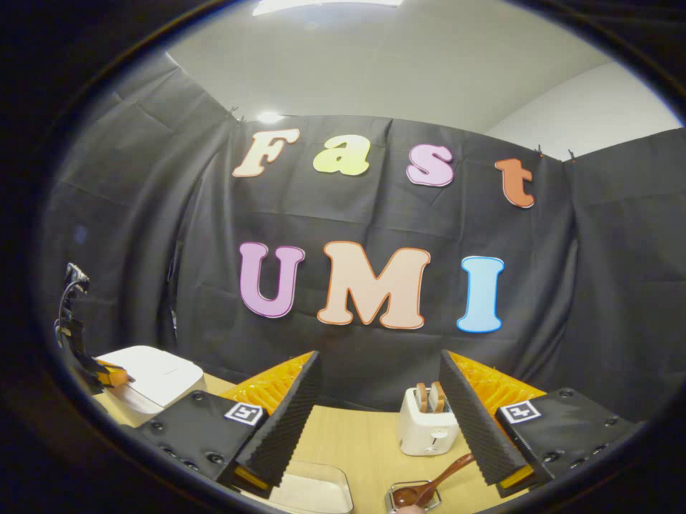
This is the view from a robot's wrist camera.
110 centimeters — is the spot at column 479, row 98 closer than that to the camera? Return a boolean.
false
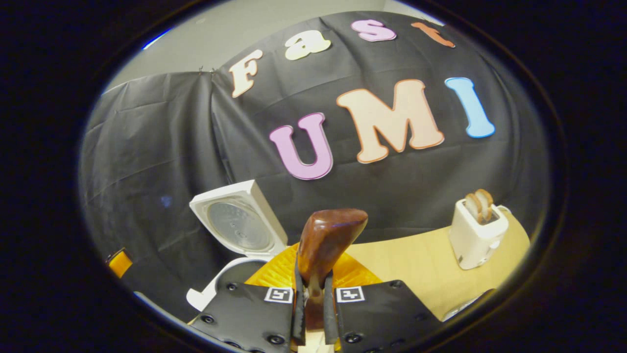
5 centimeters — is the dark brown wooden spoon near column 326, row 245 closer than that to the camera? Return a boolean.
false
